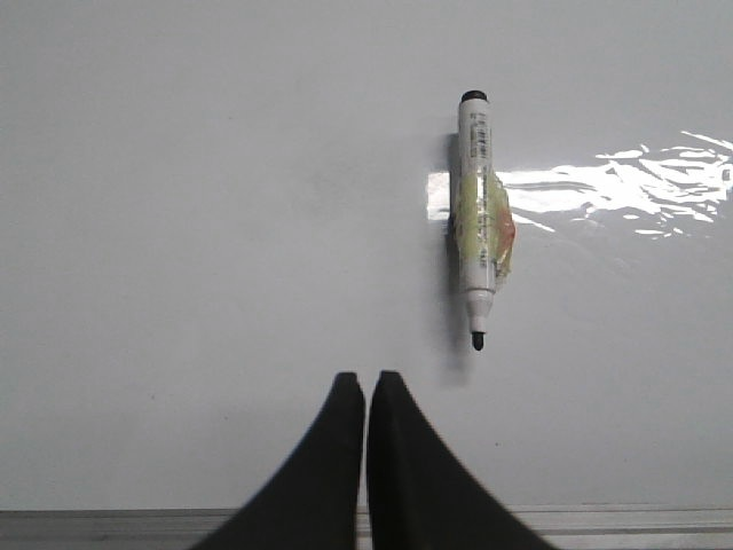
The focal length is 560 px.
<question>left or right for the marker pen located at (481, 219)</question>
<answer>Right.</answer>
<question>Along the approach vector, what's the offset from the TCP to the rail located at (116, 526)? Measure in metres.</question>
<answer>0.095 metres.</answer>
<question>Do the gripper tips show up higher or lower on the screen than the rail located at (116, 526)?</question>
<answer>Higher.</answer>
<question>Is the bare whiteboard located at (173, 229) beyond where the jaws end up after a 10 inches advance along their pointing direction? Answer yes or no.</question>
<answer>No.</answer>
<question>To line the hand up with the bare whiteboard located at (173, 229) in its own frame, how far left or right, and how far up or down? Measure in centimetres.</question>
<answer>Left by 9.9 centimetres, then down by 2.1 centimetres.</answer>
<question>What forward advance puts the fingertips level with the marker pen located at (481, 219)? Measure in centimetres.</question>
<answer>15.0 centimetres.</answer>
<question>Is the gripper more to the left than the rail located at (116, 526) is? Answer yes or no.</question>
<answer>No.</answer>
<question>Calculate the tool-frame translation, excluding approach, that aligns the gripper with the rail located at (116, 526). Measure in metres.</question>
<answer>Left by 0.108 metres, then down by 0.127 metres.</answer>
